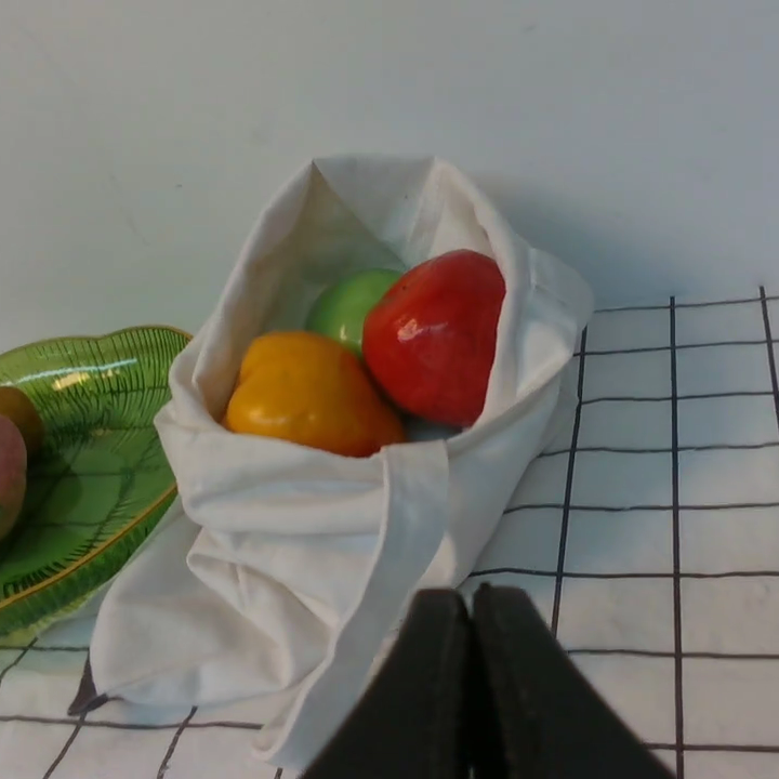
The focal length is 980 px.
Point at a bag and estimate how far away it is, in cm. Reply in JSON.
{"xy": [255, 602], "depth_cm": 42.0}
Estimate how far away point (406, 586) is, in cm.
34.6
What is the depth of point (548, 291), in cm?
42.7
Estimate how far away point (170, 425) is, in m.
0.424
